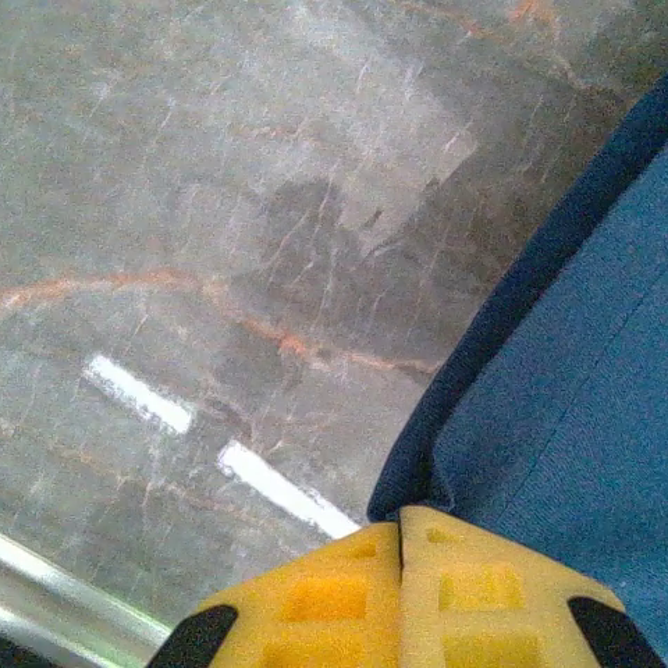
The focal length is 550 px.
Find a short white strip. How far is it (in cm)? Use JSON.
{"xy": [114, 382], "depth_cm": 19.6}
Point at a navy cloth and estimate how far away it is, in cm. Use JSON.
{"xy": [649, 432], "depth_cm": 18.4}
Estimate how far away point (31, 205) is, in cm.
18.0
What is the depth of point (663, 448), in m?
0.187
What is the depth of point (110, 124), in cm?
17.9
